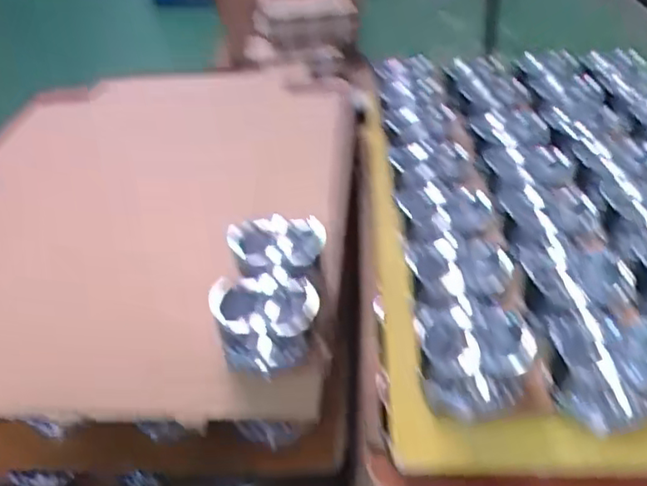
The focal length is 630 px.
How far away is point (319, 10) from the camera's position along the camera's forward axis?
1.749 meters

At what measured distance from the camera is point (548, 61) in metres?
0.889

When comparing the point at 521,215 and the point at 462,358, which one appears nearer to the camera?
the point at 462,358

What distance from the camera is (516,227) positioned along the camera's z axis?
23.65 inches

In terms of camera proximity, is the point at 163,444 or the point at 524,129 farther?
the point at 524,129

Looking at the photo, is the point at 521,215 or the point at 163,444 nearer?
the point at 163,444

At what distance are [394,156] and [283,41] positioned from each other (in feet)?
4.256

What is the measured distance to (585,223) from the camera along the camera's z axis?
591mm

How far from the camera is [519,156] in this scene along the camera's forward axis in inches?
26.78

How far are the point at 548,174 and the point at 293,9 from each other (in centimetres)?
123.0

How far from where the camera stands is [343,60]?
2.001m

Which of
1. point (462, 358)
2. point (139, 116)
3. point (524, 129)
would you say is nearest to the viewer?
point (462, 358)

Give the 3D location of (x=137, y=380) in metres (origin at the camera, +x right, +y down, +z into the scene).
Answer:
(-0.236, 0.175, 0.805)

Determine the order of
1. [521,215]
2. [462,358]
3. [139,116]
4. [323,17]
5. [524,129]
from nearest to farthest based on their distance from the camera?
1. [462,358]
2. [521,215]
3. [524,129]
4. [139,116]
5. [323,17]

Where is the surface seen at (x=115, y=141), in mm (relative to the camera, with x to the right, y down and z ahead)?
(-341, -167, 1036)

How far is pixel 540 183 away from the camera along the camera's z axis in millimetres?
659

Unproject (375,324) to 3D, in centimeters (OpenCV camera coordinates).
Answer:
(5.0, 7.8, 60.6)

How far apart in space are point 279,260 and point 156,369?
0.320 m

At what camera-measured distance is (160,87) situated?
0.934m

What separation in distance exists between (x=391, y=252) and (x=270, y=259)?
195 mm

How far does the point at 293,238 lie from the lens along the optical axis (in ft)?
1.971

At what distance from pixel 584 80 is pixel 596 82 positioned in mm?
29

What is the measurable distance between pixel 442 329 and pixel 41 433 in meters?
0.345
